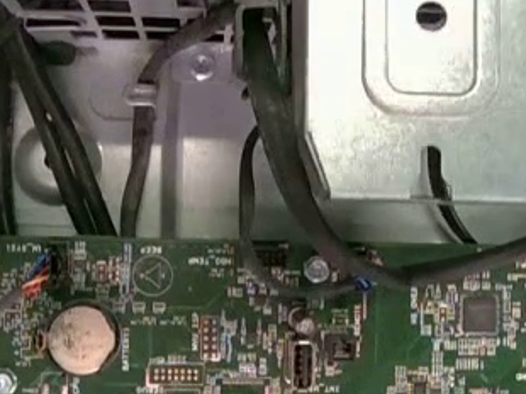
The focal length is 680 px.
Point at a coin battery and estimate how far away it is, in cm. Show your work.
Position in the image: (80, 337)
Opposite edges: (56, 364), (108, 312)
Apparent size = √((108 − 56)² + (364 − 312)²) = 74 px
Real size ≈ 2.1 cm
Depth = focal length × real size / apparent size = 680 × 2.1 / 74 = 19.3 cm
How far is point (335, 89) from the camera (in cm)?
12.8
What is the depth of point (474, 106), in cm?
12.9
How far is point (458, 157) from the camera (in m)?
0.129
